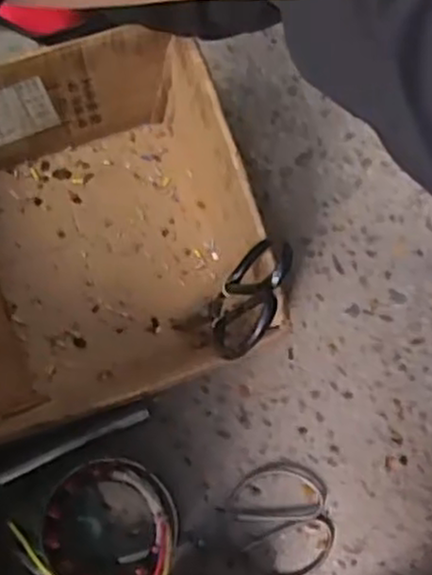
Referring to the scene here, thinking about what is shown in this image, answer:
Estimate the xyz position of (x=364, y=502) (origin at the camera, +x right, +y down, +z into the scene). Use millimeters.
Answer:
(139, 202, 712)

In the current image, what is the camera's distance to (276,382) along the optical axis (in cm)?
73.3

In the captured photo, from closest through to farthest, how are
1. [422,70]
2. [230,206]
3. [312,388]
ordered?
1. [422,70]
2. [230,206]
3. [312,388]

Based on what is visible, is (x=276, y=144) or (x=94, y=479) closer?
(x=94, y=479)

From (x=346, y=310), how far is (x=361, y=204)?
0.115m

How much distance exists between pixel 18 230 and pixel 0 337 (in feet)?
0.389

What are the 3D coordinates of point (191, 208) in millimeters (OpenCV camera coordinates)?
(-25, -79, 763)

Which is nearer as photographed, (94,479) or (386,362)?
(94,479)

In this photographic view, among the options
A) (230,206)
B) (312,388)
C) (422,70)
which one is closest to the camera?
(422,70)

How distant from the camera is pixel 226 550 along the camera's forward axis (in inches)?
27.18

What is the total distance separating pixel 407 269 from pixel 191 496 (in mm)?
311

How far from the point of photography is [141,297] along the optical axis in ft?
2.433

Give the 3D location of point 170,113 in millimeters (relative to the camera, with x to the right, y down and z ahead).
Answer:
(-47, -177, 771)

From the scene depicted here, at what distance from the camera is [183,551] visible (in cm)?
68.9

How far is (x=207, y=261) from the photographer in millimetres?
751

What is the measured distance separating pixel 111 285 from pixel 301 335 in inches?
7.62

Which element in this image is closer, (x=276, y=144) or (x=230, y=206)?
(x=230, y=206)

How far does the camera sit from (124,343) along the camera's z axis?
0.726 meters

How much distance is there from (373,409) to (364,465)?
0.054 meters

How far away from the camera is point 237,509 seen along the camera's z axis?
703 millimetres

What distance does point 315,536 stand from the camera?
0.704 metres

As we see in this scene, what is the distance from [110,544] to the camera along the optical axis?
684 millimetres

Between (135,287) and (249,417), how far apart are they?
168 millimetres
